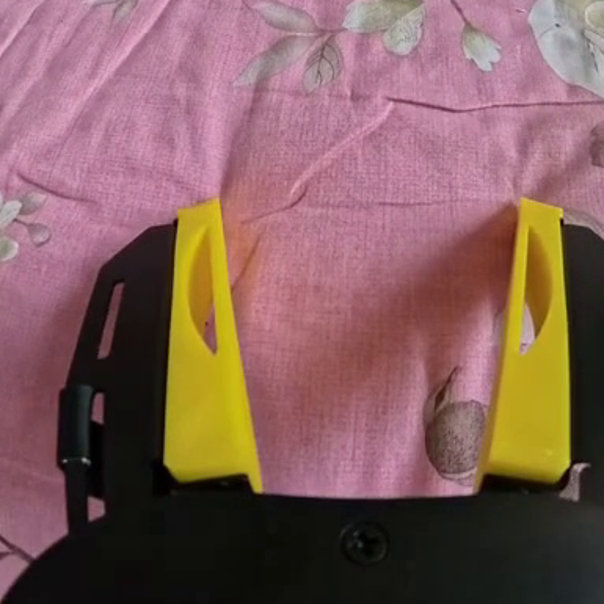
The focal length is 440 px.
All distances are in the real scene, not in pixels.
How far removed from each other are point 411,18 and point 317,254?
0.383ft

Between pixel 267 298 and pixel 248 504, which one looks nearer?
pixel 248 504

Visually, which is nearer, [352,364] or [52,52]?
[352,364]

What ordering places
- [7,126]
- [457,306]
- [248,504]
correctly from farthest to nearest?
[7,126] → [457,306] → [248,504]

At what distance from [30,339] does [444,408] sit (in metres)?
0.140

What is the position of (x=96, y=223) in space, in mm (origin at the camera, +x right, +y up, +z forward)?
(-74, 25, 149)

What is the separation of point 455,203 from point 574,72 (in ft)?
0.286

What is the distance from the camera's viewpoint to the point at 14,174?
157mm

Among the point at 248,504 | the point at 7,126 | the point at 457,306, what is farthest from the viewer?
the point at 7,126

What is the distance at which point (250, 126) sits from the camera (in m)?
0.156

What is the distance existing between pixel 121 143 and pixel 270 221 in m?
0.072

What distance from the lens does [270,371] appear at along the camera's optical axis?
137 mm

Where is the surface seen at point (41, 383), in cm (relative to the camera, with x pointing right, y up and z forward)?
(-9.0, -3.1, 14.1)

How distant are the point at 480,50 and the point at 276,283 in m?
0.128

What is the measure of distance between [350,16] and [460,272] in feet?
0.403

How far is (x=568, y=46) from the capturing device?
146 millimetres

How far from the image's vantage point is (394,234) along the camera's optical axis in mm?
140

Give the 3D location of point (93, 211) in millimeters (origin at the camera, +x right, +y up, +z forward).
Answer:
(-77, 30, 150)

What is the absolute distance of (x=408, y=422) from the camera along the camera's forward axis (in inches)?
5.02

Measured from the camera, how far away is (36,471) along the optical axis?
136mm

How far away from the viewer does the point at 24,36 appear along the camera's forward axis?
6.87 inches

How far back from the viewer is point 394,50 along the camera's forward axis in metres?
0.157

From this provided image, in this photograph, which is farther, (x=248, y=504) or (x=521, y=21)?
(x=521, y=21)
